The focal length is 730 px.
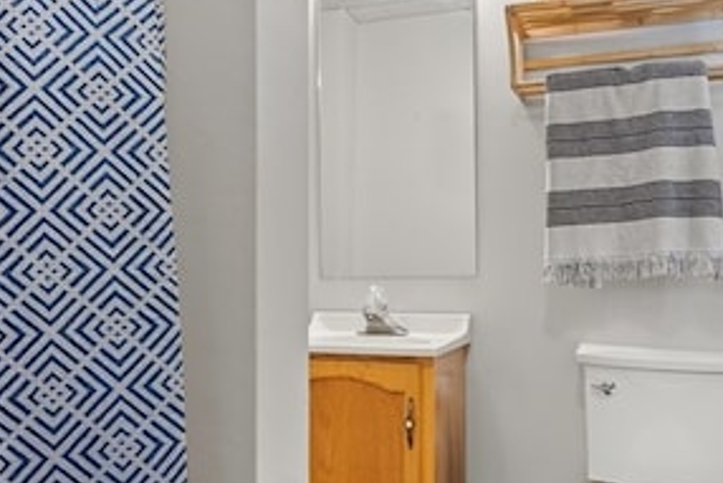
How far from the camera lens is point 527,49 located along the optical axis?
2259 millimetres

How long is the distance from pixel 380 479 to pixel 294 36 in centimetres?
148

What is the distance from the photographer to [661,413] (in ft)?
6.32

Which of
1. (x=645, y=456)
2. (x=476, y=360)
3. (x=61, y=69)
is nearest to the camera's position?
(x=61, y=69)

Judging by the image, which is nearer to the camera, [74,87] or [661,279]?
[74,87]

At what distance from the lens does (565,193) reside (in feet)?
6.83

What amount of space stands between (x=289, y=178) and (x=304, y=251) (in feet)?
0.25

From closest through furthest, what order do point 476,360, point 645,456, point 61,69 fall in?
point 61,69 → point 645,456 → point 476,360

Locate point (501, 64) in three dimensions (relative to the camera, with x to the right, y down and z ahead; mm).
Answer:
(456, -564, 2312)

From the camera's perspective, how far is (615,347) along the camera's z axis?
209cm

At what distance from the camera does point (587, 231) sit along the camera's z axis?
2049mm

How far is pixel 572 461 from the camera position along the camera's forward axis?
7.06 ft

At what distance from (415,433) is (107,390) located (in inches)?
56.5

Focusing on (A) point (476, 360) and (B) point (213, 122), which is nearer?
(B) point (213, 122)

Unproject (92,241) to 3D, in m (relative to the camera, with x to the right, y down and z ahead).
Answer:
(-0.22, 0.00, 0.61)

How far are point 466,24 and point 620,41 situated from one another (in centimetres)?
49

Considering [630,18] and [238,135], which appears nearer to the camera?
[238,135]

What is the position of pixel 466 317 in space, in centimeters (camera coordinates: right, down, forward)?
(34, 25, 231)

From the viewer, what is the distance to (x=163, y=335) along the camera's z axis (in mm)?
628

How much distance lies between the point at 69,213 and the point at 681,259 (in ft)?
5.76

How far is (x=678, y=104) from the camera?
1.97 metres

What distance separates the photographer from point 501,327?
227cm

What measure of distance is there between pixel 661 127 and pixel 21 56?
179 centimetres
